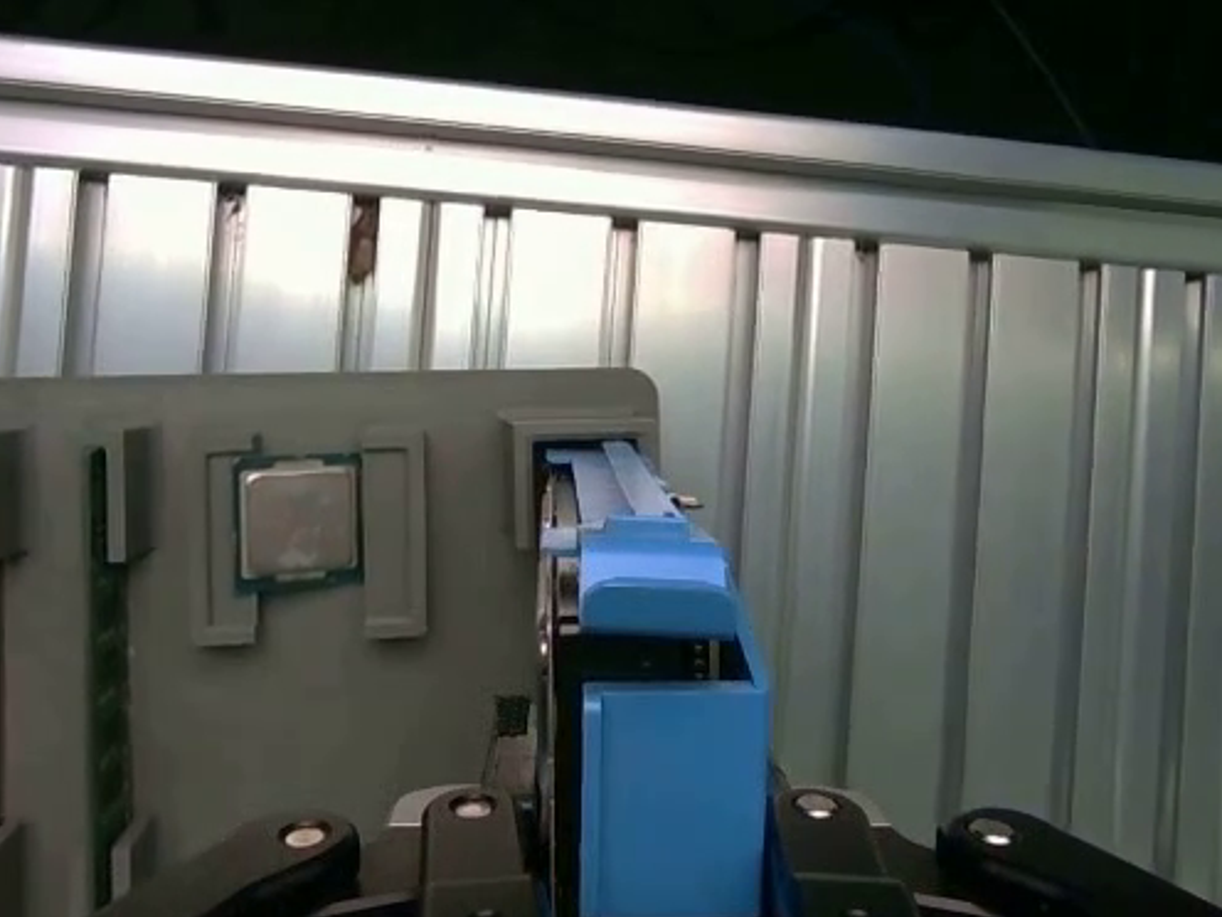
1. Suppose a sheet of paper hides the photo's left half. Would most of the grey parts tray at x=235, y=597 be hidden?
Yes.
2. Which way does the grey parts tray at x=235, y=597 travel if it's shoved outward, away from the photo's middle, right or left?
Left.
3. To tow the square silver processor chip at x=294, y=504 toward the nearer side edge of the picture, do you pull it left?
Yes.
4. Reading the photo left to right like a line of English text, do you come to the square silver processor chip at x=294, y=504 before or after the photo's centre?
Before.
